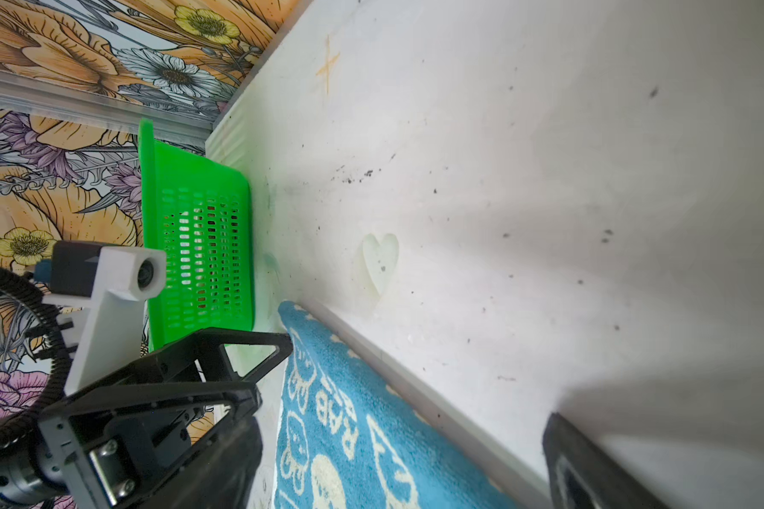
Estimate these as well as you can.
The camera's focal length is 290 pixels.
Question: Starting at the middle of the photo, does the path to the green basket at (x=194, y=193) head towards or away from the right border?
Answer: Away from

Question: If I add a logo on one half, which half keeps it off the green basket at (x=194, y=193), left or right?
Answer: Right

